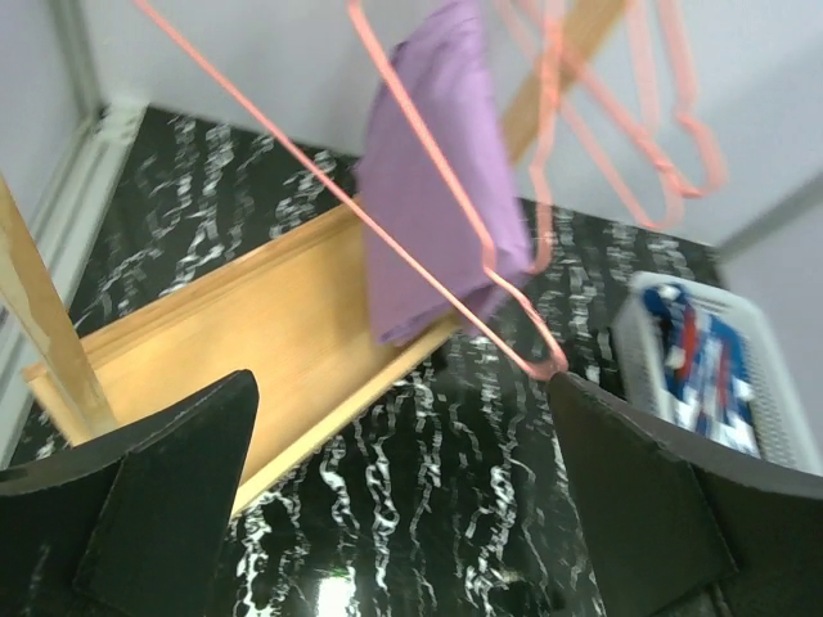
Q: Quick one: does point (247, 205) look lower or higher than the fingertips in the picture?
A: In the picture, point (247, 205) appears higher than the fingertips.
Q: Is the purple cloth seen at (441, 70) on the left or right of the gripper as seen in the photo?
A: I'm going with right.
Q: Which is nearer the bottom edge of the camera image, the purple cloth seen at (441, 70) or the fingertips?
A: The fingertips are nearer the bottom of the camera image than the purple cloth seen at (441, 70).
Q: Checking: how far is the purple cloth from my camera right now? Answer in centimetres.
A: Depth: 44.1 centimetres.
